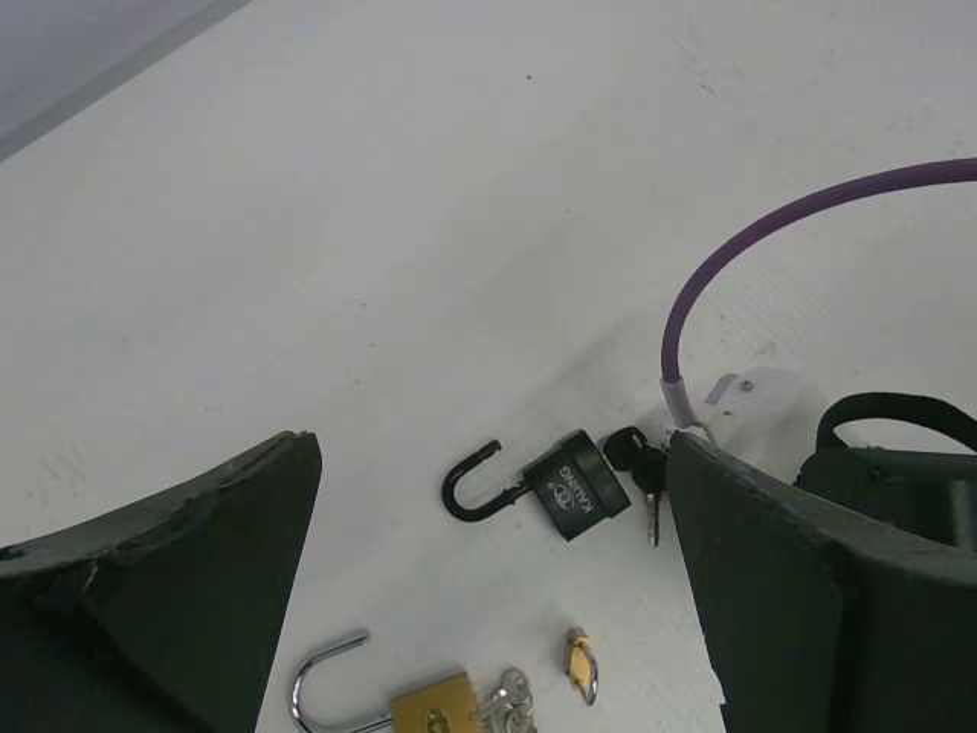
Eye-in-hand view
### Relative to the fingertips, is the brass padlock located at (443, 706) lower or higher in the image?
Lower.

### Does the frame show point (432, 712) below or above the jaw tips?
Below.

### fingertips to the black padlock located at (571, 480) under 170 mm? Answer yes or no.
No.

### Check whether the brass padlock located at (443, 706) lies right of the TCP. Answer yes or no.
No.

